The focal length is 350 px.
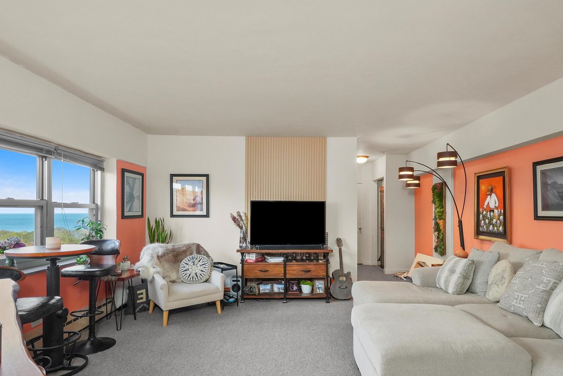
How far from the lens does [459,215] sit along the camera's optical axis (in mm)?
4946

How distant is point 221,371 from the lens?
8.82 ft

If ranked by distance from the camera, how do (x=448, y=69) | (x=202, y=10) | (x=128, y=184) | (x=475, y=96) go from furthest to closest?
(x=128, y=184) > (x=475, y=96) > (x=448, y=69) > (x=202, y=10)

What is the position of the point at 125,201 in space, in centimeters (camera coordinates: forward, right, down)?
(481, -211, 20)

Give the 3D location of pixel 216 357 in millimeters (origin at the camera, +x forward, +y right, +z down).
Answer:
(2958, -561, 1486)

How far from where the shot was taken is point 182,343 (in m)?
3.30

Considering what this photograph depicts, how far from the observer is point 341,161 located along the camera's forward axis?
541 centimetres

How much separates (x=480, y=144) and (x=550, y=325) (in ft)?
8.24

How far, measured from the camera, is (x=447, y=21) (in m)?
2.19

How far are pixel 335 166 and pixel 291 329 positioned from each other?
105 inches

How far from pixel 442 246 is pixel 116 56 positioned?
502cm

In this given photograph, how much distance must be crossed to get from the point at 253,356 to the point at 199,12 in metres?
2.67

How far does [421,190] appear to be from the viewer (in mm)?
6382

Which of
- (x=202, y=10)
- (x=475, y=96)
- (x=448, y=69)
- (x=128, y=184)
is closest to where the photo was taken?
(x=202, y=10)

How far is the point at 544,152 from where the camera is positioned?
3381 millimetres

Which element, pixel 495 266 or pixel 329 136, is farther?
pixel 329 136

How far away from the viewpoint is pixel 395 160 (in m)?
6.81

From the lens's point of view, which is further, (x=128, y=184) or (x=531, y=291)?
(x=128, y=184)

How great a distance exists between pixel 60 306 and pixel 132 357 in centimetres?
80

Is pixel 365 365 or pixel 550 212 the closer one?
pixel 365 365

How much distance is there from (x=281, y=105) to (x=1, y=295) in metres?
3.08

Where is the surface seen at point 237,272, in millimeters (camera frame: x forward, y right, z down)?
(5207, -662, 1291)

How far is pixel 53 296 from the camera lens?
290 centimetres
